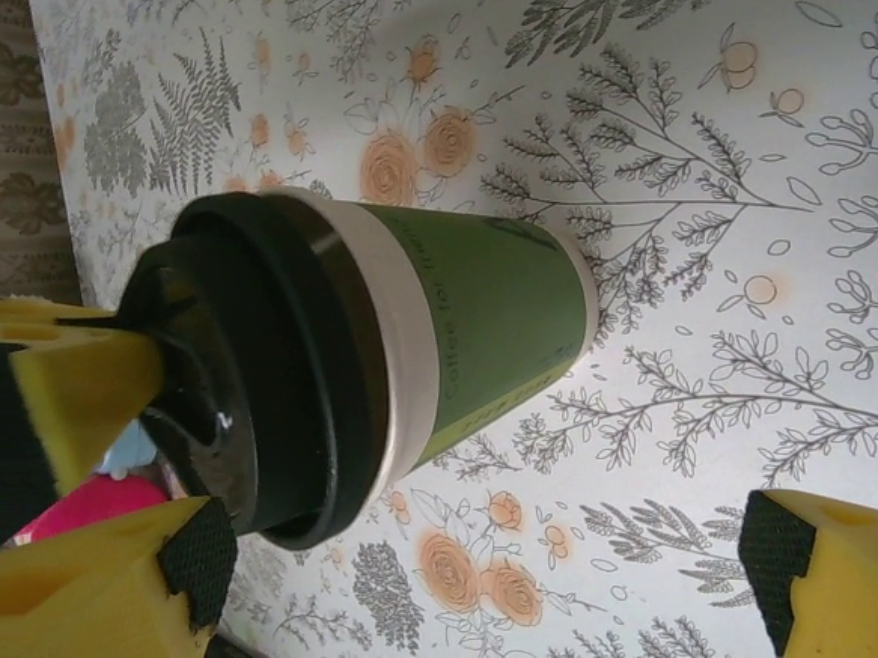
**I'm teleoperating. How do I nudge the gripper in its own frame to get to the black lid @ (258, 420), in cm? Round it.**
left by 4; up by 0; forward by 2

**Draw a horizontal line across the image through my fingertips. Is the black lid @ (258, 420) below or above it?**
above

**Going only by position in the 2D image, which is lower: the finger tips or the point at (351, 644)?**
the point at (351, 644)

